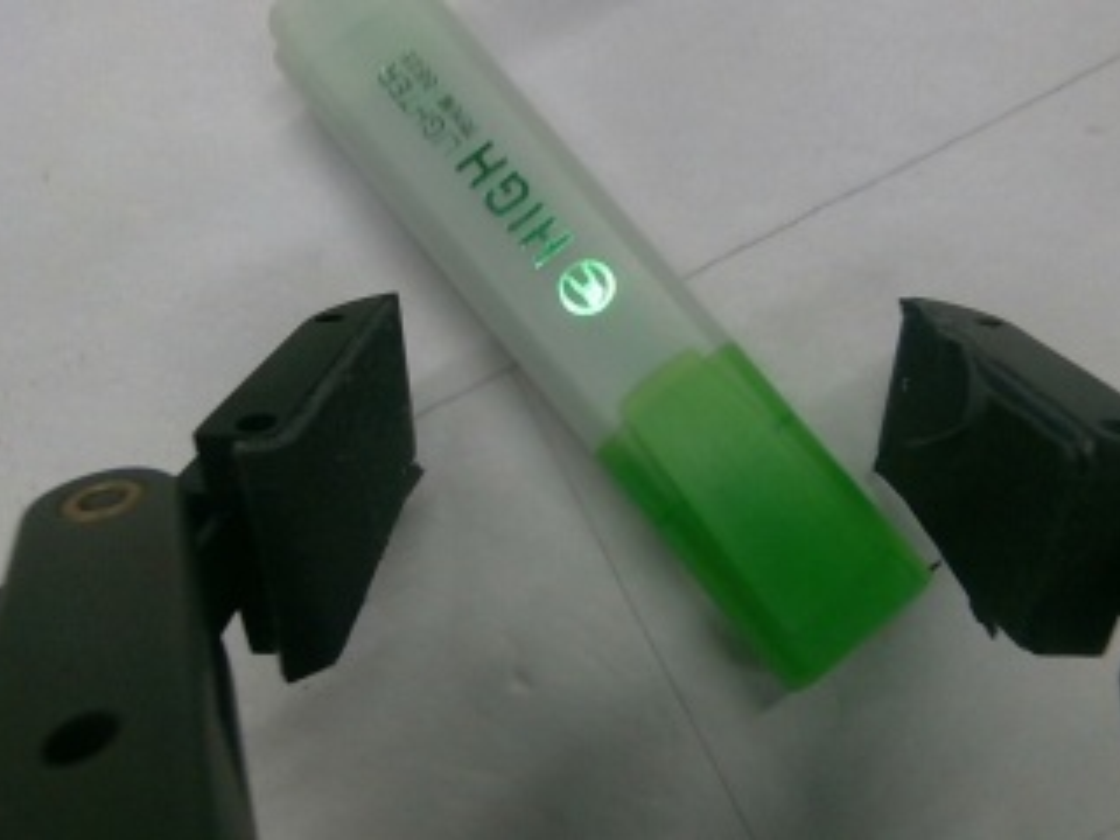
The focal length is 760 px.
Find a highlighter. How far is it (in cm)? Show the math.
Pixel: (628, 369)
Edge pixels: (521, 363), (652, 251)
Span in the image = sqrt((652 - 521)^2 + (363 - 251)^2) = 172 px
Real span ≈ 2.3 cm
Depth = focal length * real span / span in the image = 760 * 2.3 / 172 = 10.2 cm
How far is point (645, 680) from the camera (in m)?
0.10
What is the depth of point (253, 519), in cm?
7.5
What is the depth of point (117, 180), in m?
0.12
